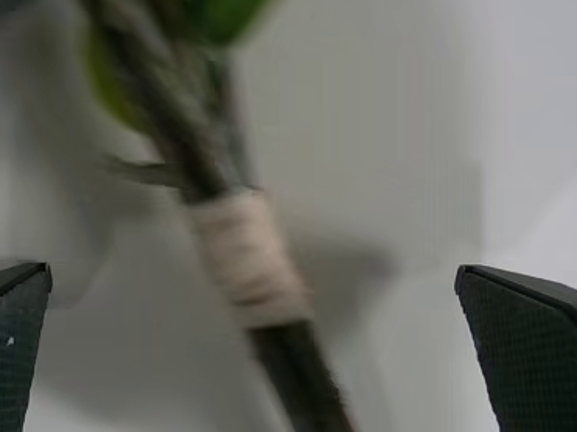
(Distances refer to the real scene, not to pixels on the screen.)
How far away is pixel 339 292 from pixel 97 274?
4.4 centimetres

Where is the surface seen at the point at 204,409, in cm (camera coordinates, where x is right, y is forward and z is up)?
(-1.6, 11.2, -3.6)

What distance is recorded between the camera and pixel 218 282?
95 mm

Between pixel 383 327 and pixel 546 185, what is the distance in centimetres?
4.1

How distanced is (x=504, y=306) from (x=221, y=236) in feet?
0.14

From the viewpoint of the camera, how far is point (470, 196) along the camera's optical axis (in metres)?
0.12

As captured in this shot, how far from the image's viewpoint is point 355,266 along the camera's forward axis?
11.5 centimetres

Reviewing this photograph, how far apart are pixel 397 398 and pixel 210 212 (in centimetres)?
5.2

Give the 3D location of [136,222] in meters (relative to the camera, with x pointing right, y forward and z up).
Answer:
(-0.027, 0.107, -0.001)

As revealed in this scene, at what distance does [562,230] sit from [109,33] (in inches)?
3.54

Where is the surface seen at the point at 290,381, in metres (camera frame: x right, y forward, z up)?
(0.000, 0.100, -0.027)

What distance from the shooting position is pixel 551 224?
122 millimetres

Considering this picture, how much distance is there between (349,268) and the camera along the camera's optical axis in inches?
4.52

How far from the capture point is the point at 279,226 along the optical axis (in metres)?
0.11

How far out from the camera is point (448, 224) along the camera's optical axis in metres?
0.12

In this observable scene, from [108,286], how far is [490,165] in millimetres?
74

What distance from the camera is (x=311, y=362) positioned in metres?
0.10

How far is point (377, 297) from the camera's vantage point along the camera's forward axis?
116mm
